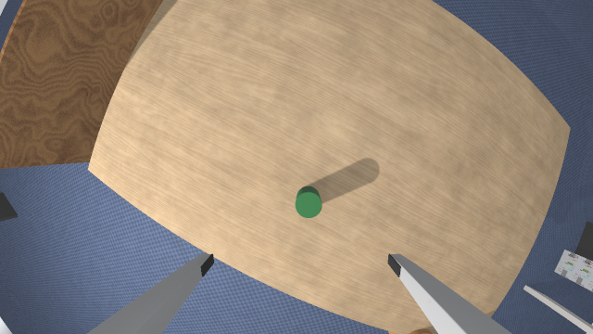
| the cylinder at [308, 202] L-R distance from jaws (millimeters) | 10 to the right |
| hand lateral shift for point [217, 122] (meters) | 0.15 to the left |
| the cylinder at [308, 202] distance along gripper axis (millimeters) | 245 |
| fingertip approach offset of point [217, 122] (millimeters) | 310 |
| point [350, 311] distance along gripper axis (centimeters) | 31 |
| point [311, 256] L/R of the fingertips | right |
